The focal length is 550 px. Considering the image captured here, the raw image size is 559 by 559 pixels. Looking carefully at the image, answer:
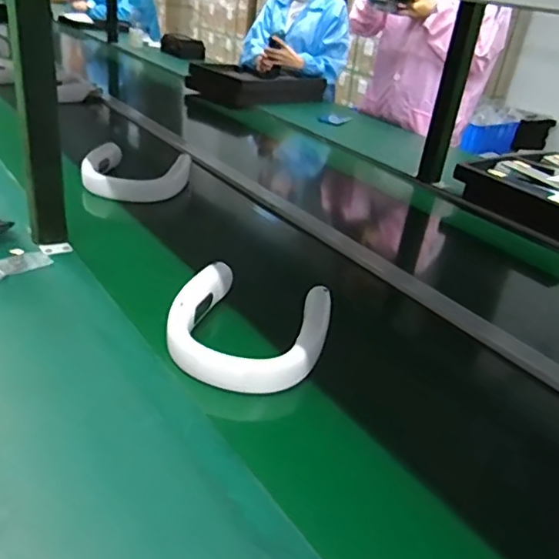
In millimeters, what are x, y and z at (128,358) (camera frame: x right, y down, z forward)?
(-170, 89, 617)

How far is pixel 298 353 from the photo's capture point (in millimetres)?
616

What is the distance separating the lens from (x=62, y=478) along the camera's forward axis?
18.28 inches

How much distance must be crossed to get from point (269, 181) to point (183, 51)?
0.82 metres

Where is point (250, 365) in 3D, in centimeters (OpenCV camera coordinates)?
(-3.2, 9.6, 61.5)

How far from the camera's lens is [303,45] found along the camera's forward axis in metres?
2.24

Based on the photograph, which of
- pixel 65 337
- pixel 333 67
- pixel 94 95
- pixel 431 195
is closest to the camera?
pixel 65 337

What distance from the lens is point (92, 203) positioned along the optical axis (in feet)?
3.45

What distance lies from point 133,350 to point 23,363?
0.379 feet

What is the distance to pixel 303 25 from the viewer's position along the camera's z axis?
221.4 cm

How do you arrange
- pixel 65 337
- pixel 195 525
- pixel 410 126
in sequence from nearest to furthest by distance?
pixel 195 525
pixel 65 337
pixel 410 126

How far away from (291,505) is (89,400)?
674mm

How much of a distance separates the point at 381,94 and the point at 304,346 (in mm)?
1510

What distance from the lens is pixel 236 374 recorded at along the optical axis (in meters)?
0.62

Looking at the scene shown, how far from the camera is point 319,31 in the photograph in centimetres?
218.8

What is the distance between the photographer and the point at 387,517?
972mm

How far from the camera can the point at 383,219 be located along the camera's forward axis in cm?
203.8

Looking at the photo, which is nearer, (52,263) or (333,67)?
(52,263)

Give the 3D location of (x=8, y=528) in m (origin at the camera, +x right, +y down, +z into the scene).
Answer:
(-0.209, 0.192, 0.423)

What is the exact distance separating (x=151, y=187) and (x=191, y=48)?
6.192 ft

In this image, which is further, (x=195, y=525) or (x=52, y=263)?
(x=52, y=263)

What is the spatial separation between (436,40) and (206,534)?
1.74 metres

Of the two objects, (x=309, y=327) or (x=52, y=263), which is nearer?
(x=309, y=327)
